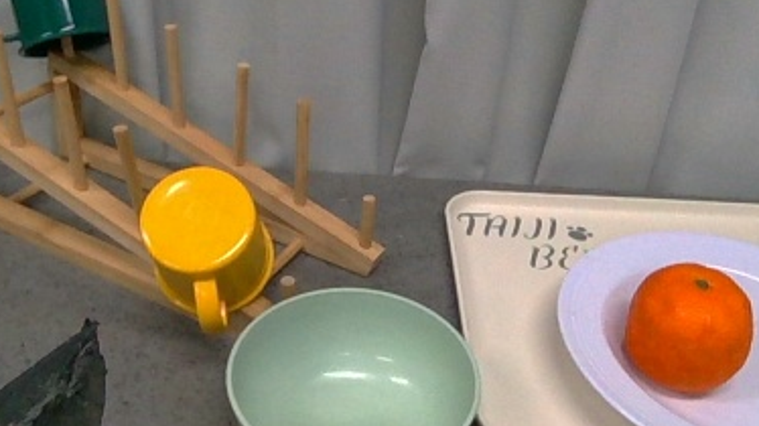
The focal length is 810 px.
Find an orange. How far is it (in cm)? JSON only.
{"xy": [688, 339], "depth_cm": 47.3}
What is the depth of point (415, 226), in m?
0.66
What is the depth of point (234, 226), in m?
0.47
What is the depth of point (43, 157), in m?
0.56
